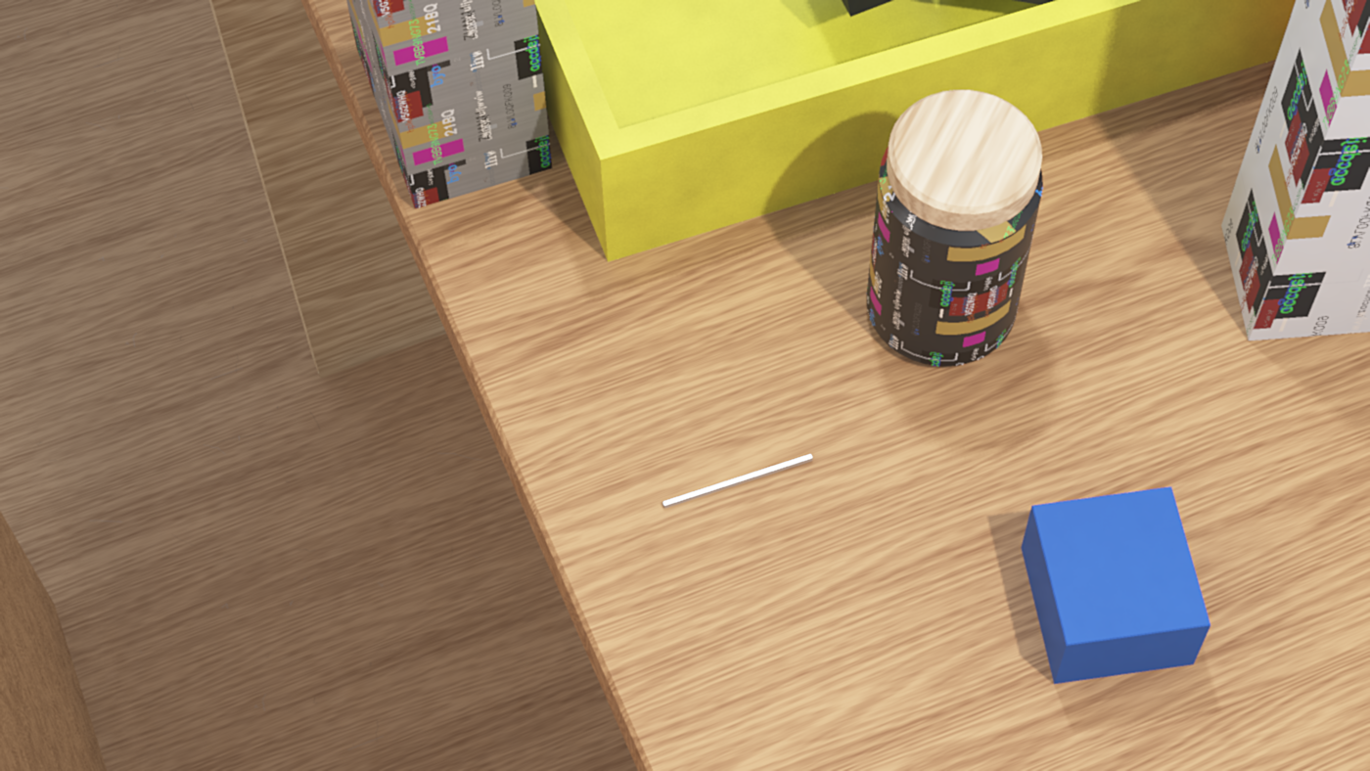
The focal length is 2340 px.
Determine whether the jar at <953, 227> is located at a distance greater than 0.6m from the camera.
(A) Yes
(B) No
Answer: A
In this picture, how far from the camera is the block at <1114, 585>?
(A) 1.860m
(B) 0.885m
Answer: B
If I drew a straight line from the jar at <953, 227> to the block at <1114, 585>, how long would it be?
(A) 0.640m
(B) 0.149m
(C) 1.327m
(D) 0.309m
Answer: B
